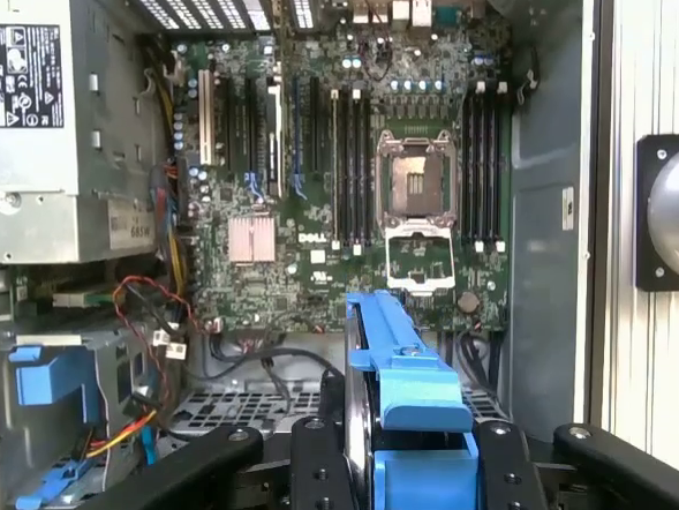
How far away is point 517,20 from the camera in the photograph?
0.39 m

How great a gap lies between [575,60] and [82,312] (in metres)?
0.41

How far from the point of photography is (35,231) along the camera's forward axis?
296 mm

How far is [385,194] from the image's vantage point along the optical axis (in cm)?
43.5

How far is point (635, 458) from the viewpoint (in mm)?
90

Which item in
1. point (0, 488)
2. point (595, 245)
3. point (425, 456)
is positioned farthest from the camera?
point (0, 488)

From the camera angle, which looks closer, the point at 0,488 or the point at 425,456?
the point at 425,456

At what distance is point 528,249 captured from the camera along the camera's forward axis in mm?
398

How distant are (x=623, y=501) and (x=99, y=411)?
1.271ft

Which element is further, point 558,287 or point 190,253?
point 190,253

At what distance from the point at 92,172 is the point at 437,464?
1.003ft

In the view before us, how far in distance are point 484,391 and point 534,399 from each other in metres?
0.07

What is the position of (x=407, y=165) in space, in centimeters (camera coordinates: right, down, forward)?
(6.5, -8.6, 43.2)

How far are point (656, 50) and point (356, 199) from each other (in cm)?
34.2

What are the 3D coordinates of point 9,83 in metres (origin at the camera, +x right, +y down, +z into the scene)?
(-0.209, -0.108, 0.288)

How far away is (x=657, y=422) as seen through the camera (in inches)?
18.41

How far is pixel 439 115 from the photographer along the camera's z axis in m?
0.43

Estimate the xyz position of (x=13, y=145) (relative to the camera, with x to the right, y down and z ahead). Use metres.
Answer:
(-0.209, -0.070, 0.290)

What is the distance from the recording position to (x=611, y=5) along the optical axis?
0.911 ft

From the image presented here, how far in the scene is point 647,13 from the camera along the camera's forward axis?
44.2 cm

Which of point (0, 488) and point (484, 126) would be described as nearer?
point (0, 488)

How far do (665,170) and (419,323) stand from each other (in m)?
0.29

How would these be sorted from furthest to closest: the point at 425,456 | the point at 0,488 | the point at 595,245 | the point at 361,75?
the point at 361,75
the point at 0,488
the point at 595,245
the point at 425,456
